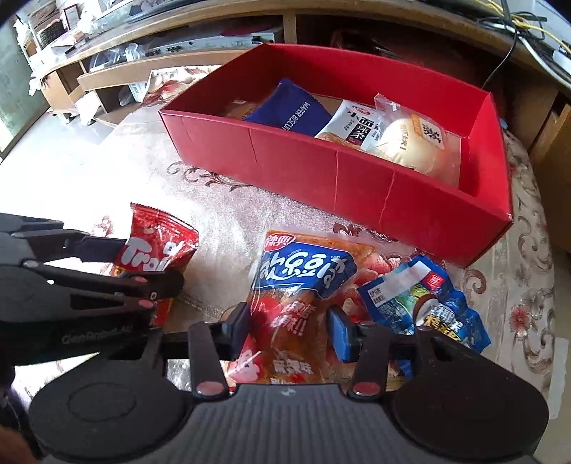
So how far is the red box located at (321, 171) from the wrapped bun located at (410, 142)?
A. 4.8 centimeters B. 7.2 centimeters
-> B.
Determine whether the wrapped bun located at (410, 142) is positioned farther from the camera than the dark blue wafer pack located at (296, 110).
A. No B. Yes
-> A.
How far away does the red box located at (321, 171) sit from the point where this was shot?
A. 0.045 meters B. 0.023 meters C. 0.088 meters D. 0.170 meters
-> D.
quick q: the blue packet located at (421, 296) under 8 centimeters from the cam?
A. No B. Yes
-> A.
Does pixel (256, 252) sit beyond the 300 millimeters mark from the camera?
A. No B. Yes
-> A.
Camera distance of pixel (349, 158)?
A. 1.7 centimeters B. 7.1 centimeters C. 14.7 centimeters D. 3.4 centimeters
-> C.
